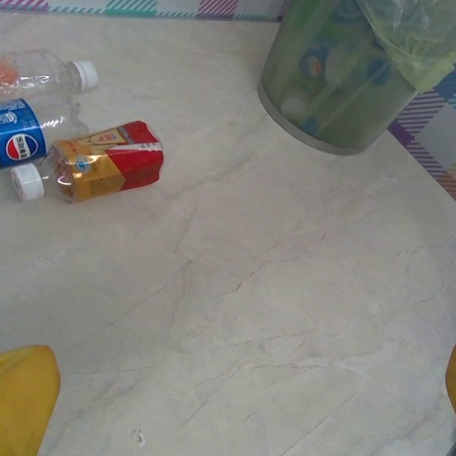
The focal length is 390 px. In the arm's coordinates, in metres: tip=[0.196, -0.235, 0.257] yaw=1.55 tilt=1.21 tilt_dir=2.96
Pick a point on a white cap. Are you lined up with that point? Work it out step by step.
White cap: pixel (87, 75)
Spot straight below the gripper: below the picture
Offset right in the picture ≈ -0.118 m
Offset up in the picture ≈ 0.372 m
Picture right, in the arm's axes = (cos(yaw), sin(yaw)) = (cos(1.55), sin(1.55)) = (0.021, 1.000)
Picture up, in the arm's axes = (-sin(yaw), cos(yaw)) = (-1.000, 0.021)
Move = offset right × picture right + offset up × picture up = -0.118 × (0.021, 1.000) + 0.372 × (-1.000, 0.021) = (-0.374, -0.110) m
New position = tip + move = (0.196, -0.235) + (-0.374, -0.110) = (-0.178, -0.345) m
Distance to move = √((-0.374)² + (-0.110)²) = 0.390 m
Lined up (within 0.02 m)? 0.390 ≥ 0.02, so no
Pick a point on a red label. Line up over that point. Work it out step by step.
Red label: pixel (105, 160)
Spot straight below the gripper: below the picture
Offset right in the picture ≈ -0.068 m
Offset up in the picture ≈ 0.239 m
Picture right, in the arm's axes = (cos(yaw), sin(yaw)) = (cos(1.55), sin(1.55)) = (0.021, 1.000)
Picture up, in the arm's axes = (-sin(yaw), cos(yaw)) = (-1.000, 0.021)
Move = offset right × picture right + offset up × picture up = -0.068 × (0.021, 1.000) + 0.239 × (-1.000, 0.021) = (-0.240, -0.063) m
New position = tip + move = (0.196, -0.235) + (-0.240, -0.063) = (-0.044, -0.298) m
Distance to move = √((-0.240)² + (-0.063)²) = 0.248 m
Lined up already (within 0.02 m)? 0.248 ≥ 0.02, so no
